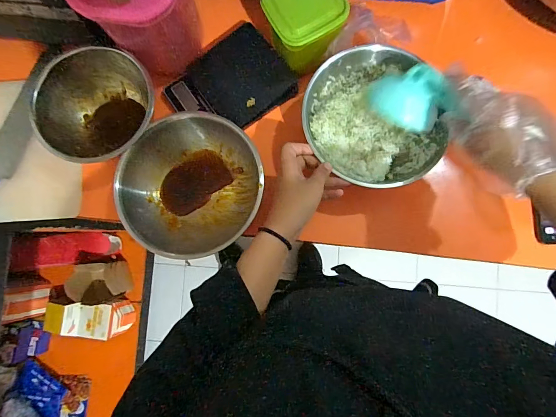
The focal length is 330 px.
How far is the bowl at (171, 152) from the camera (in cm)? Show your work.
Endpoints: (113, 184), (264, 184)
Actual size ≈ 21.7 cm
Apparent size = 264 − 113 = 151 px
Depth = focal length × actual size / apparent size = 330 × 21.7 / 151 = 47.4 cm
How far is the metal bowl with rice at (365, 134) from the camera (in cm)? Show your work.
Endpoints: (302, 128), (447, 128)
Actual size ≈ 20.3 cm
Apparent size = 447 − 302 = 145 px
Depth = focal length × actual size / apparent size = 330 × 20.3 / 145 = 46.2 cm
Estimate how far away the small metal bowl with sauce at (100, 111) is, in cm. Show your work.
Endpoints: (30, 104), (154, 104)
Actual size ≈ 18.5 cm
Apparent size = 154 − 30 = 124 px
Depth = focal length × actual size / apparent size = 330 × 18.5 / 124 = 49.2 cm
